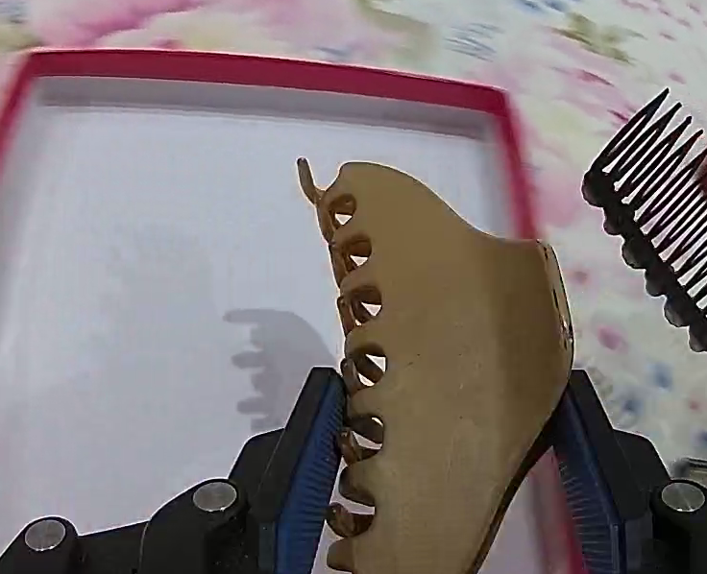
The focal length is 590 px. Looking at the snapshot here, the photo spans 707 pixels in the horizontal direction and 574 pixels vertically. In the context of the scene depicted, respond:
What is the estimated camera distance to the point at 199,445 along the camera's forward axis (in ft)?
0.616

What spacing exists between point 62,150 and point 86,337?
0.269 ft

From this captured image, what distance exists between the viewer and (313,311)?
0.214 meters

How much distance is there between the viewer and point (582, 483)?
9.1 centimetres

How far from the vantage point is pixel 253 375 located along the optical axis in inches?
7.90

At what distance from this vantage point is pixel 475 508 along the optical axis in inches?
4.37

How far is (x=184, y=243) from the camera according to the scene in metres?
0.215

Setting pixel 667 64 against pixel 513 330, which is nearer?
pixel 513 330

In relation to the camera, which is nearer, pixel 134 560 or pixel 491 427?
pixel 134 560

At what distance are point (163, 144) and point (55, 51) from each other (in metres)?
0.063

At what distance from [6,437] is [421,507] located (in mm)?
147

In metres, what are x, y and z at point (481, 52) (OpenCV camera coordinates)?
(0.065, -0.123, 0.287)

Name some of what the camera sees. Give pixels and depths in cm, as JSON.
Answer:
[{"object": "clip", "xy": [447, 418], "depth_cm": 11.7}]

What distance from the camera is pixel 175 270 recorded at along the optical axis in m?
0.210

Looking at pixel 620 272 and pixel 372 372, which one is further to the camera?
pixel 620 272

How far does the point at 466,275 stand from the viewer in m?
0.127

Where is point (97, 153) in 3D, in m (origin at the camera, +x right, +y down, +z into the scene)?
(-0.107, -0.052, 0.223)

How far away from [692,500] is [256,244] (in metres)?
0.177
